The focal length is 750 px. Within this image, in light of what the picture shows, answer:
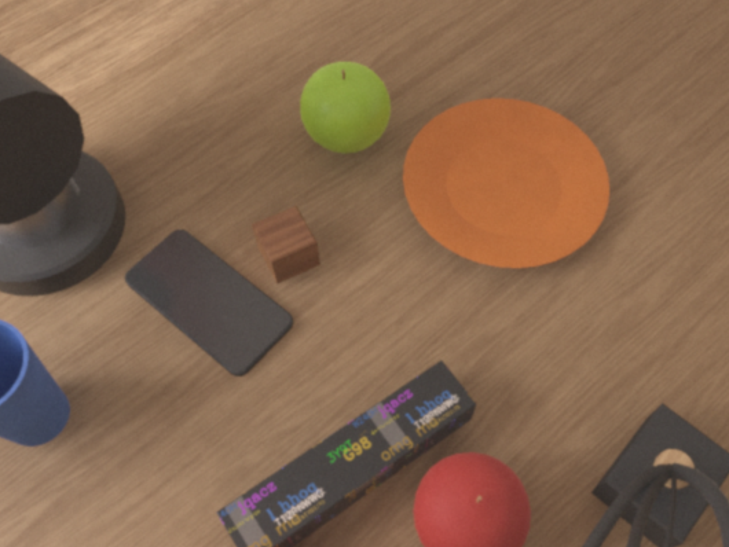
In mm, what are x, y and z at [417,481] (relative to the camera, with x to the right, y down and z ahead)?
(41, 161, 576)

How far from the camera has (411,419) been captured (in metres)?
0.56

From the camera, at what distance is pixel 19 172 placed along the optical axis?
547mm

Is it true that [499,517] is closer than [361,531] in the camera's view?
Yes

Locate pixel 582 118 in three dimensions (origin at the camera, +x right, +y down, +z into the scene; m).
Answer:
(0.219, -0.155, 0.743)

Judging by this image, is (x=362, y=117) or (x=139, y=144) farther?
(x=139, y=144)

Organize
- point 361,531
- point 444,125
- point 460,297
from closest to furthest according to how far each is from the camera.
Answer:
point 361,531
point 460,297
point 444,125

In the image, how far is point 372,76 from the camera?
68.0cm

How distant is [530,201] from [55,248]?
421 mm

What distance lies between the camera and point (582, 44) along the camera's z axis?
0.79 m

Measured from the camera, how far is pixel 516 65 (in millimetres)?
778

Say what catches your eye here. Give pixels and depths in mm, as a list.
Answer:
- phone [209,301]: 644 mm
- plate [506,183]: 702 mm
- box [347,465]: 542 mm

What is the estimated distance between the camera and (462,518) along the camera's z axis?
0.49 m

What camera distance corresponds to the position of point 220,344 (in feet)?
2.05

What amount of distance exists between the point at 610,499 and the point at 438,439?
0.14m

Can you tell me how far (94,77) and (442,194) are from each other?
1212mm

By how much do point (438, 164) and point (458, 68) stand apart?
13.3 centimetres

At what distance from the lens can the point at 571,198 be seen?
68.9 cm
